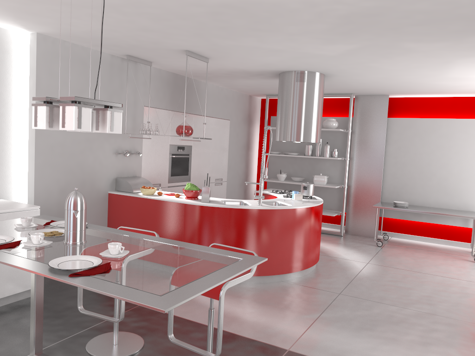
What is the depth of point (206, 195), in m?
4.743
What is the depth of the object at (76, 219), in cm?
214.9
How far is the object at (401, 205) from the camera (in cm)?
692.5
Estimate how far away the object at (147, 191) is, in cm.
515.7
